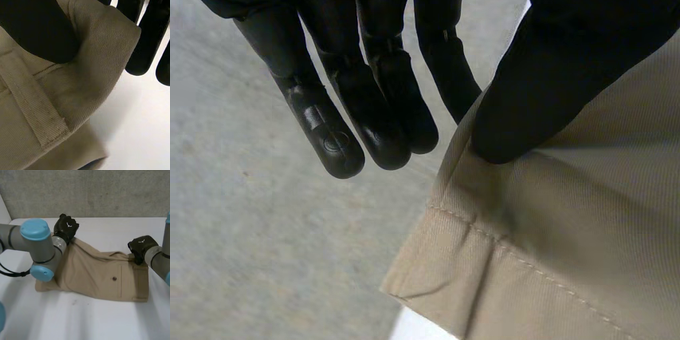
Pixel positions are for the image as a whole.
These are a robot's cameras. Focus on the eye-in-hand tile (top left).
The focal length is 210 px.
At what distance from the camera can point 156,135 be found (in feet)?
0.89

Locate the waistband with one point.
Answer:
(97, 43)

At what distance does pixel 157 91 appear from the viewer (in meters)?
0.34

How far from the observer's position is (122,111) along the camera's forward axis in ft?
0.90

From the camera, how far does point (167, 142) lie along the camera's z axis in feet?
0.90

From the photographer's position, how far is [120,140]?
0.24 metres

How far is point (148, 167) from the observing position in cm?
23.4

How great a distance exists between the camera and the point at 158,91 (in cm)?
33.9

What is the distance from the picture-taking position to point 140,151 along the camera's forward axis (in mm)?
243
